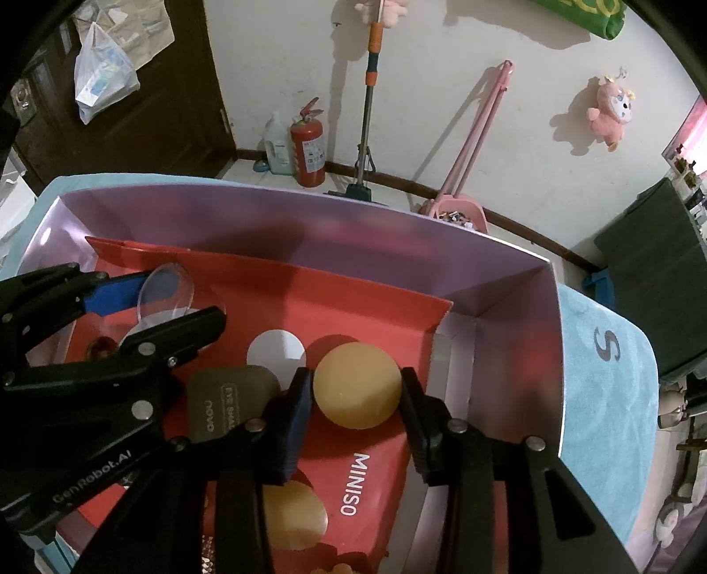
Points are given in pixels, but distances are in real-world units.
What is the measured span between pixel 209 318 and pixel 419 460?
102mm

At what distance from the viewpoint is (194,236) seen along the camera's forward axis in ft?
0.394

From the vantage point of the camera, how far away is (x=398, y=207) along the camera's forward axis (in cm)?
108.7

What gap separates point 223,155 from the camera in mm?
1063

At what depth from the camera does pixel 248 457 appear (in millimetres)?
61

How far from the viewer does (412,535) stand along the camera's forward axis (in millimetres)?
102

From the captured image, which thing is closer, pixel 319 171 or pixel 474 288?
pixel 474 288

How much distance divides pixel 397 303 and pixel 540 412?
0.079 m

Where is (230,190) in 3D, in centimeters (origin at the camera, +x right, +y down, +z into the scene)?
(-4.9, -4.6, 9.3)

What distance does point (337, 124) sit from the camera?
899 millimetres

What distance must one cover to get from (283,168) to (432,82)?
0.738m

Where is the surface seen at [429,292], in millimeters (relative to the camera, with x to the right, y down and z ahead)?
(36, -6, 127)

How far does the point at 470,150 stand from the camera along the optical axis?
80.6 cm

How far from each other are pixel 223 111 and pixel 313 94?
0.466 m

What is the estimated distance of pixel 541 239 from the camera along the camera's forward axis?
3.423 feet

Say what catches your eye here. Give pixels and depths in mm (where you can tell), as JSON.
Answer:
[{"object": "ball", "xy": [357, 385], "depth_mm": 108}, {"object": "folded card insert", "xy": [363, 309], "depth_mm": 135}, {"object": "box", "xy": [508, 283], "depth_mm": 104}, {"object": "worktop", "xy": [619, 398]}, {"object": "flat case", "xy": [226, 402], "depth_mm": 107}, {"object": "fire extinguisher", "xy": [308, 146], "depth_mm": 903}]

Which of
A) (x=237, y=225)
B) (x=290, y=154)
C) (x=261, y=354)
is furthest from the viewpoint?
(x=290, y=154)

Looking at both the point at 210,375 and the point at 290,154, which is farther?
the point at 290,154
